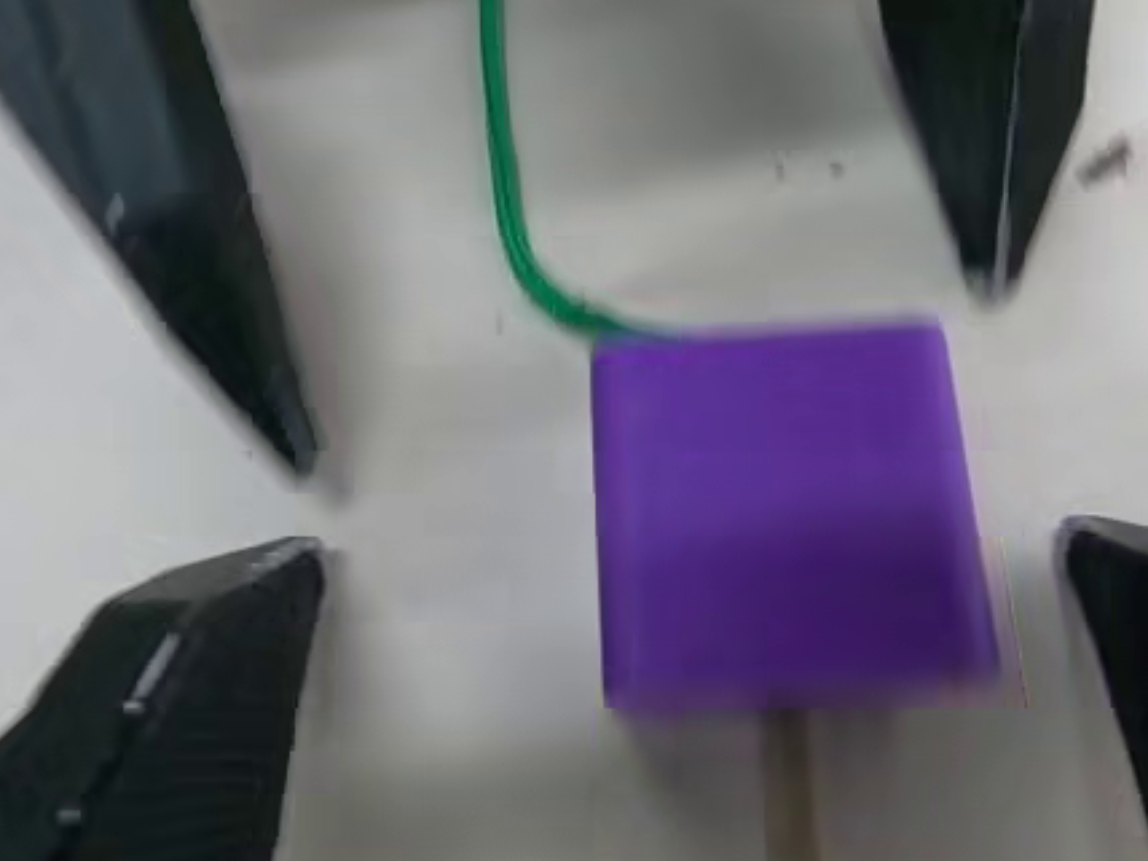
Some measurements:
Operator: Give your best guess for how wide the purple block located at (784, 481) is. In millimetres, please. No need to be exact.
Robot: 30 mm.
